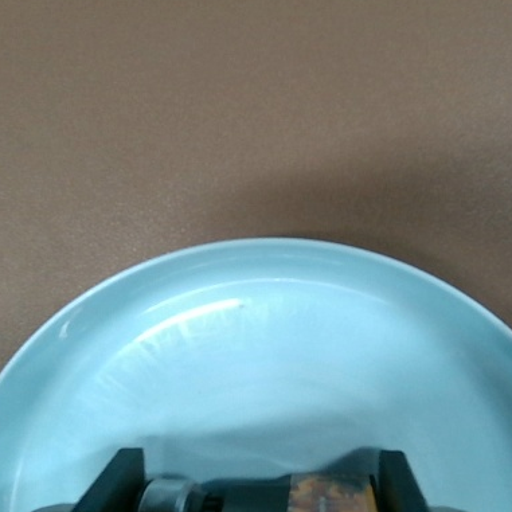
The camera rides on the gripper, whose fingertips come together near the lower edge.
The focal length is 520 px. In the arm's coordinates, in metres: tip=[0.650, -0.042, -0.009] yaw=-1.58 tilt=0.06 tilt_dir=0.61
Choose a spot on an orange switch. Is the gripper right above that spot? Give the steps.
Orange switch: at (323, 507)
Going straight down, the gripper lands at: (260, 489)
Gap right in the image ≈ 0.019 m
Gap up in the image ≈ 0.007 m (measured parallel to the ground, though from here the point appears below the landing spot)
Image right, in the arm's axes = (cos(yaw), sin(yaw)) = (cos(-1.58), sin(-1.58)) = (-0.009, -1.000)
Image up, in the arm's axes = (-sin(yaw), cos(yaw)) = (1.000, -0.009)
Move = gap right * image right + gap up * image up = 0.019 * (-0.009, -1.000) + 0.007 * (1.000, -0.009) = (0.007, -0.019) m
Goal = tip + move = (0.650, -0.042) + (0.007, -0.019) = (0.657, -0.061) m
Length of the move = sqrt(0.007^2 + (-0.019)^2) = 0.02025 m
Lined up (within 0.02 m)? 0.02025 >= 0.02, so no
